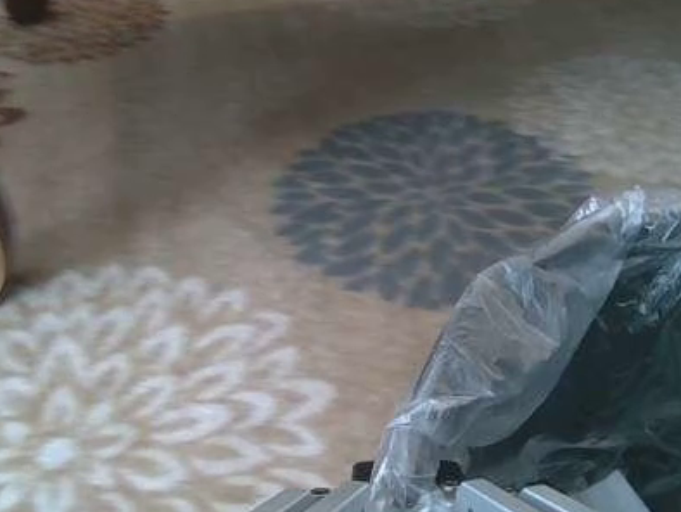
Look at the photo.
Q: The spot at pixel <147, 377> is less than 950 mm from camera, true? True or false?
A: true
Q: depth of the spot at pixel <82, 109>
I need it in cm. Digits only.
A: 96.8
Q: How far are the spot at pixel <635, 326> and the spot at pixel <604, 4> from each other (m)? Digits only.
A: 1.124
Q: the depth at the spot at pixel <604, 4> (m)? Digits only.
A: 1.188
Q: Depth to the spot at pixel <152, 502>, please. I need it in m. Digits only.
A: 0.512
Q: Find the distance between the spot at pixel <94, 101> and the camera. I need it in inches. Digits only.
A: 38.8
